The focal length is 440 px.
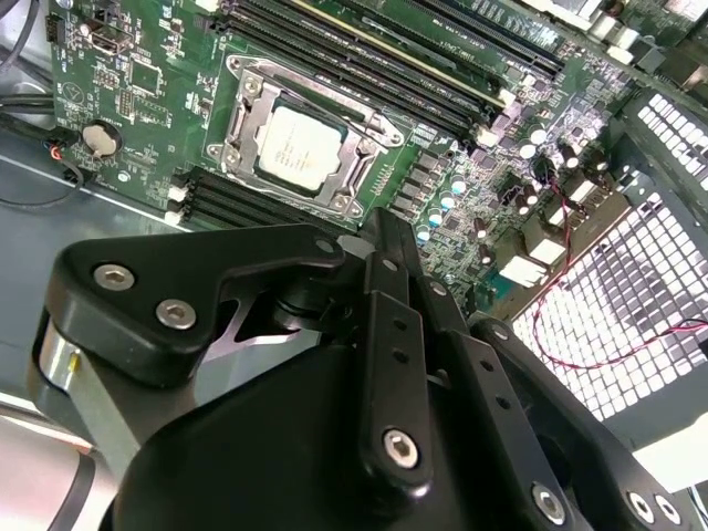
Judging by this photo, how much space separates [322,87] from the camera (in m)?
0.233

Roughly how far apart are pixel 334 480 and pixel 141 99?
25.4 centimetres

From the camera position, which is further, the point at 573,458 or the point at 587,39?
the point at 587,39

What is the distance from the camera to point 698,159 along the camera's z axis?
0.169 meters

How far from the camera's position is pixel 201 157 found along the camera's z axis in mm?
271

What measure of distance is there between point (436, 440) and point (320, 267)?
4.9 cm

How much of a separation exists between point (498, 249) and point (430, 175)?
6.8cm

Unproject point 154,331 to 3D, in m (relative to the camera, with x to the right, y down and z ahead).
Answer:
(-0.032, 0.011, 0.070)

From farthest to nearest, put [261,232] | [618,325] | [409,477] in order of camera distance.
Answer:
[618,325] → [261,232] → [409,477]

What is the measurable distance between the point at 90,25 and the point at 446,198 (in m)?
0.208

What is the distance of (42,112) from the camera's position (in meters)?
0.273

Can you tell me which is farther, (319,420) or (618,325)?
(618,325)

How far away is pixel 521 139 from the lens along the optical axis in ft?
0.783

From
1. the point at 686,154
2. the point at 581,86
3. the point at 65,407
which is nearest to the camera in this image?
the point at 65,407

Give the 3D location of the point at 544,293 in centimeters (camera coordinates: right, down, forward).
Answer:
(11.5, 1.9, 26.1)

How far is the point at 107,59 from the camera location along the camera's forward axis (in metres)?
0.237

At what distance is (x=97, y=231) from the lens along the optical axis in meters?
0.272

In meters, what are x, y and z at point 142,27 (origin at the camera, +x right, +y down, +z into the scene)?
(-0.108, -0.121, 0.223)

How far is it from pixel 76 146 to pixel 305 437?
0.939ft

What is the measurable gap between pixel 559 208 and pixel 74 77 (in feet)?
0.936

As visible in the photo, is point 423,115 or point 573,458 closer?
point 573,458

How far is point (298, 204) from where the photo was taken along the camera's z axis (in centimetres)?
28.4

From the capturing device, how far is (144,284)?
0.251 ft
